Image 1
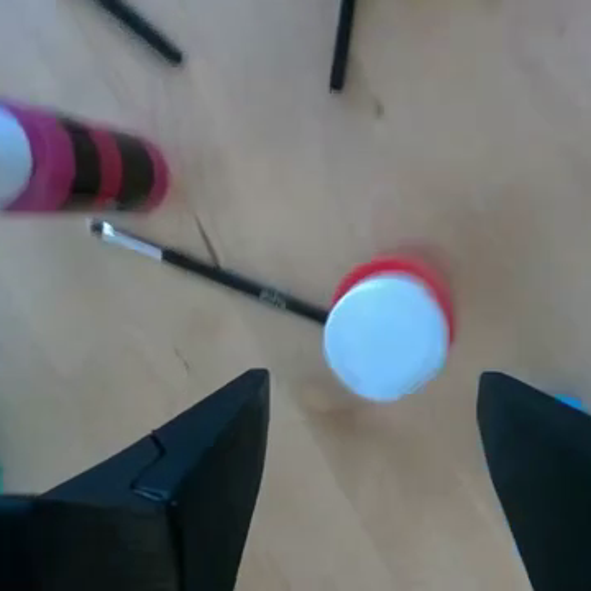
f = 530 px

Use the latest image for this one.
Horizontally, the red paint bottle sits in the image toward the right.
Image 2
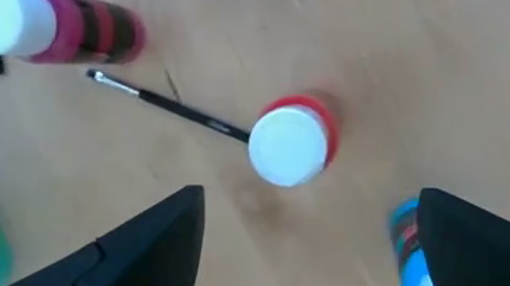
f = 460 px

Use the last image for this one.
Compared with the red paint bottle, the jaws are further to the right in the image.
